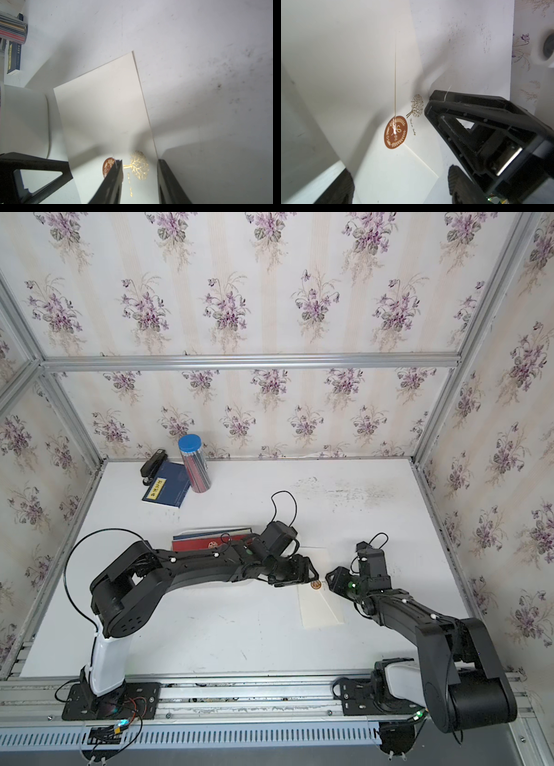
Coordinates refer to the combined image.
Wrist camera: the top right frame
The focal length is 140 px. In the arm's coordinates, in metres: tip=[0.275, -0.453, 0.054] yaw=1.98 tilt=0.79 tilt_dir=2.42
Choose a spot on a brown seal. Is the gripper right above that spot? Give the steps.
Brown seal: at (395, 132)
Going straight down, the gripper lands at: (375, 149)
Gap right in the image ≈ 0.023 m
Gap up in the image ≈ 0.008 m
Image right, in the arm's axes = (cos(yaw), sin(yaw)) = (cos(1.98), sin(1.98)) = (-0.398, 0.917)
Image up, in the arm's axes = (-sin(yaw), cos(yaw)) = (-0.917, -0.398)
Move = gap right × image right + gap up × image up = 0.023 × (-0.398, 0.917) + 0.008 × (-0.917, -0.398) = (-0.016, 0.018) m
Goal = tip + move = (0.275, -0.453) + (-0.016, 0.018) = (0.259, -0.435) m
Distance to move = √((-0.016)² + 0.018²) = 0.024 m
Lined up (within 0.02 m)? 0.024 ≥ 0.02, so no
